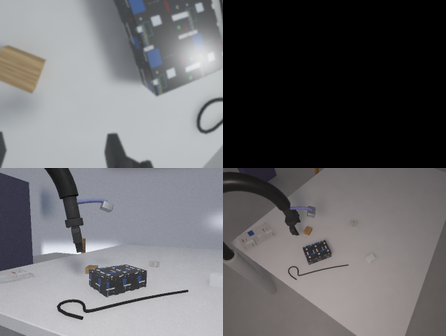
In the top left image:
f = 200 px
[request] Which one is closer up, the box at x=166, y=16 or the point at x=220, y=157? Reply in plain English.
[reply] The nearer to the camera, of the box at x=166, y=16 and the point at x=220, y=157, is the box at x=166, y=16.
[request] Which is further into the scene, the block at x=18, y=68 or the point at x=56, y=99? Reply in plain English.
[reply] Comparing how far the block at x=18, y=68 and the point at x=56, y=99 are from the camera, the farther is the point at x=56, y=99.
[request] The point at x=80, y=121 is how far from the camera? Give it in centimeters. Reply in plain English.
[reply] Along the camera's viewing axis, the point at x=80, y=121 is 25.3 centimetres out.
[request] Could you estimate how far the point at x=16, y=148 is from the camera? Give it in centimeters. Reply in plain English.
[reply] The point at x=16, y=148 appears at a camera distance of 24.8 centimetres.
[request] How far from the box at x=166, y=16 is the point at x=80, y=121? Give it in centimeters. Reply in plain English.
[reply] From the point at x=80, y=121 to the box at x=166, y=16 it is 16.5 centimetres.
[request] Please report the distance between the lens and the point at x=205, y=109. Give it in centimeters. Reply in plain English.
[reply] The point at x=205, y=109 lies at roughly 27.6 centimetres from the camera.
